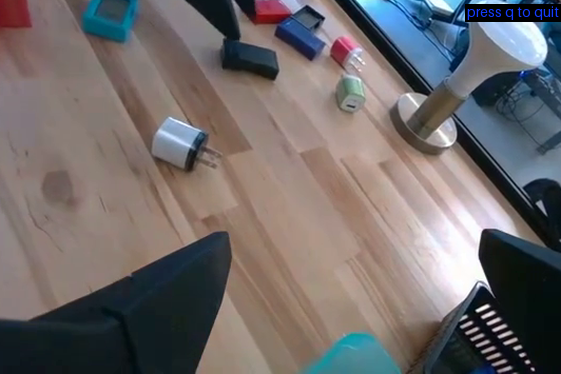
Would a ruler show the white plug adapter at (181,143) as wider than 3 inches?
no
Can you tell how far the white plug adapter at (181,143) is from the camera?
approx. 10.3 inches
